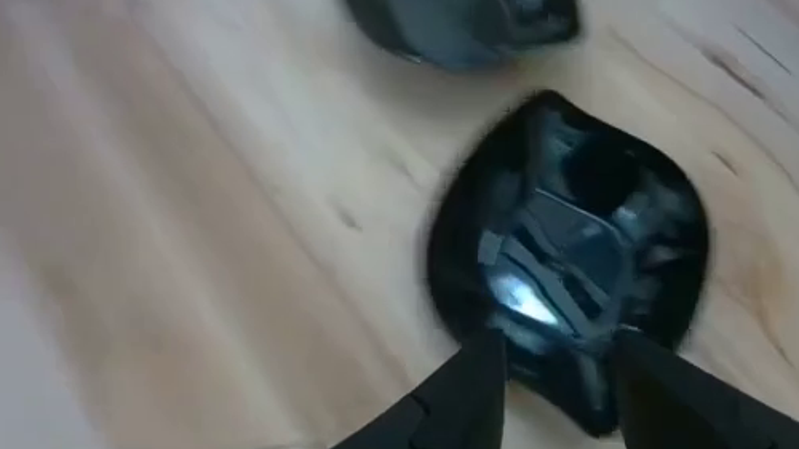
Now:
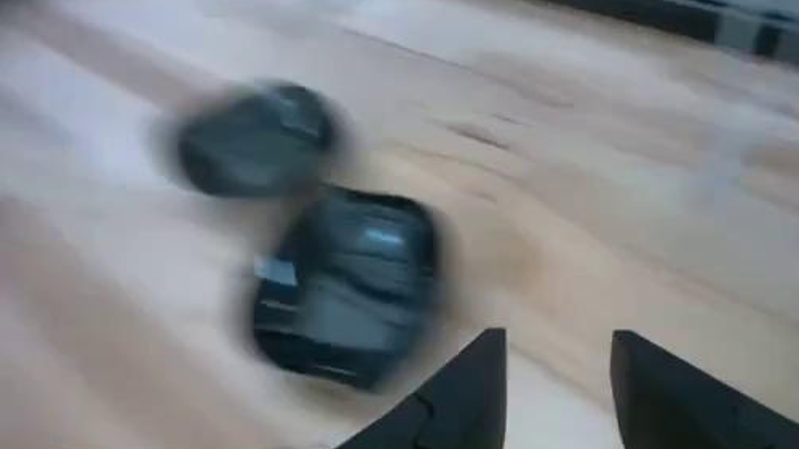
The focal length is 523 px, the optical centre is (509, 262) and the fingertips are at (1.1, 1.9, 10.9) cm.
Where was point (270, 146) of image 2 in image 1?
[465, 0]
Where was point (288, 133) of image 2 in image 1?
out of view
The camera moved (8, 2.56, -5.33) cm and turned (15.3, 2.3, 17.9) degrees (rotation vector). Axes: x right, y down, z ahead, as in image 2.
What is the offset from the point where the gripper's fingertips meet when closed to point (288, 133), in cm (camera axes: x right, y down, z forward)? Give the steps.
In image 1: out of view, so can't triangulate
Estimated depth ≈ 27.2 cm
Right of the camera = (x − centre x) × depth / focal length = (288 − 509) × 27.2 / 523 = -11.5 cm
Down from the camera = (y − centre y) × depth / focal length = (133 − 262) × 27.2 / 523 = -6.7 cm
From the fingertips = (right, down, depth) − fingertips = (-11.5, -6.7, 27.2) − (1.1, 1.9, 10.9) = (-12.6, -8.6, 16.3) cm
Between the fingers? no
